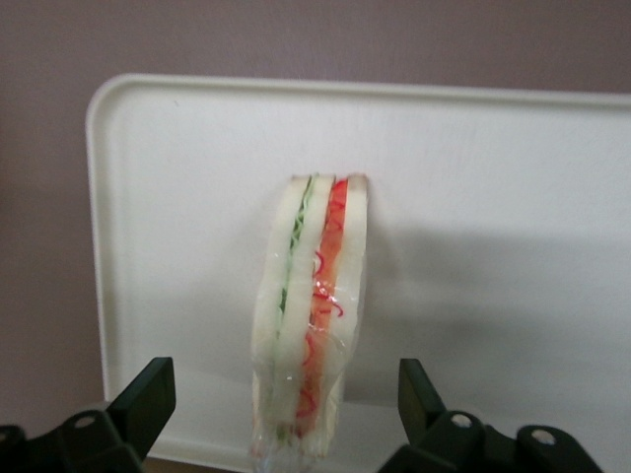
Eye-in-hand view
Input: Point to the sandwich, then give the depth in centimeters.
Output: <310, 316>, 16.3 cm
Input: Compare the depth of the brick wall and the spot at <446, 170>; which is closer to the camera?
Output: Not found
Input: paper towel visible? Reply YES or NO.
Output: NO
